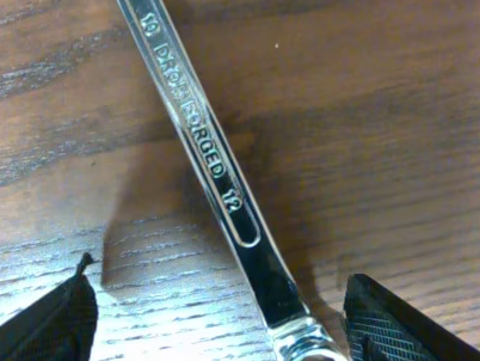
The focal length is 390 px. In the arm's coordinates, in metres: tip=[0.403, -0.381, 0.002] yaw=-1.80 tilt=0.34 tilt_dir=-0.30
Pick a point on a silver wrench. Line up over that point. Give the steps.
Silver wrench: at (312, 360)
Where the gripper would land: (215, 291)
Error right in the image ≈ 0.025 m
Error up in the image ≈ -0.016 m
Image right, in the arm's axes = (cos(yaw), sin(yaw)) = (cos(-1.80), sin(-1.80)) = (-0.227, -0.974)
Image up, in the arm's axes = (-sin(yaw), cos(yaw)) = (0.974, -0.227)
Move = error right * image right + error up * image up = 0.025 * (-0.227, -0.974) + (-0.016) * (0.974, -0.227) = (-0.021, -0.021) m
New position = tip + move = (0.403, -0.381) + (-0.021, -0.021) = (0.382, -0.402) m
Length of the move = sqrt((-0.021)^2 + (-0.021)^2) = 0.030 m
Lined up to begin with (within 0.02 m)? 0.030 >= 0.02, so no
